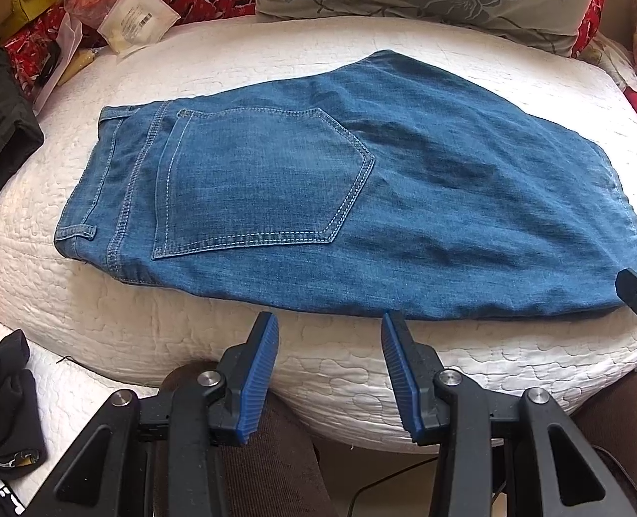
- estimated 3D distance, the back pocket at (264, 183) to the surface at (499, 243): 7.1 in.
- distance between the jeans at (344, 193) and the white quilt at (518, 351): 7.4 in.
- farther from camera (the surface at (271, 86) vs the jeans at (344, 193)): The surface at (271, 86).
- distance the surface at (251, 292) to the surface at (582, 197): 12.2 in.
